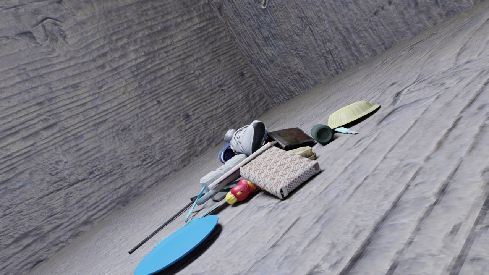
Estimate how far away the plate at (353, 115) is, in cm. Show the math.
Opposite edges: (329, 127), (379, 104)
Actual size across the line of sight: about 17.1 cm
Size in pixels = sqrt((379 - 329)^2 + (127 - 104)^2) = 55 px
Focal length: about 350 px
Depth = focal length * actual size / size in pixels = 350 * 17.1 / 55 = 108.8 cm
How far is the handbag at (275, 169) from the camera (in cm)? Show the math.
Opposite edges: (240, 173), (320, 168)
Actual size across the line of sight: about 19.4 cm
Size in pixels = sqrt((320 - 240)^2 + (173 - 168)^2) = 80 px
Depth = focal length * actual size / size in pixels = 350 * 19.4 / 80 = 84.9 cm
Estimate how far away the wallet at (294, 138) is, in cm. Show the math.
Opposite edges: (267, 133), (314, 143)
Actual size across the line of sight: about 14.9 cm
Size in pixels = sqrt((314 - 267)^2 + (143 - 133)^2) = 48 px
Depth = focal length * actual size / size in pixels = 350 * 14.9 / 48 = 108.6 cm
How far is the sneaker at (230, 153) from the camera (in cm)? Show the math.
Opposite edges: (218, 157), (267, 131)
Actual size across the line of sight: about 21.7 cm
Size in pixels = sqrt((267 - 218)^2 + (157 - 131)^2) = 55 px
Depth = focal length * actual size / size in pixels = 350 * 21.7 / 55 = 138.1 cm
